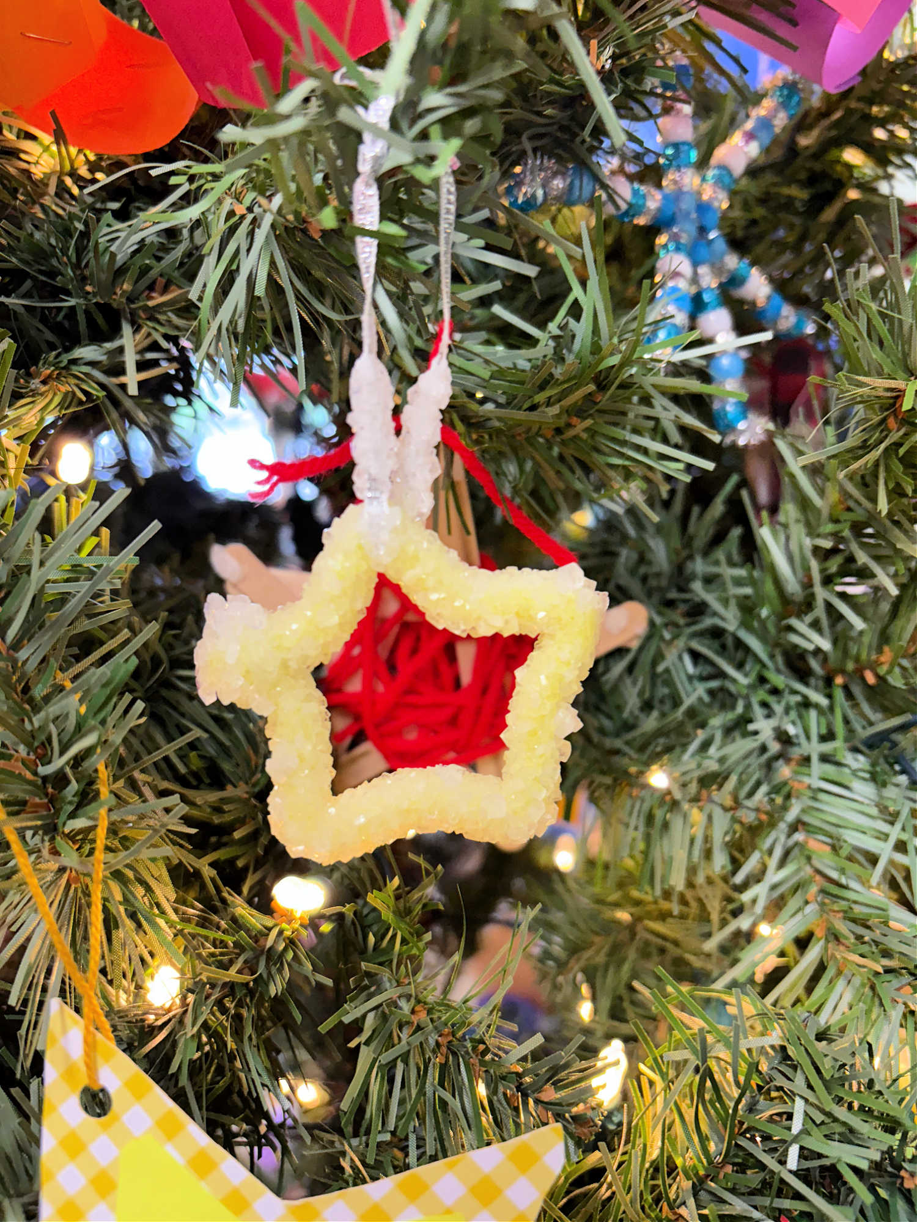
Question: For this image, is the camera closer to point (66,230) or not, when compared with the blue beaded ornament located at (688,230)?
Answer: Yep

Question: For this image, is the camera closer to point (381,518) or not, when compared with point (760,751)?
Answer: Yep

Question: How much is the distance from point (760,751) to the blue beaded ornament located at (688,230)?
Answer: 4.8 inches

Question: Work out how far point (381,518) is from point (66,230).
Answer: 3.5 inches

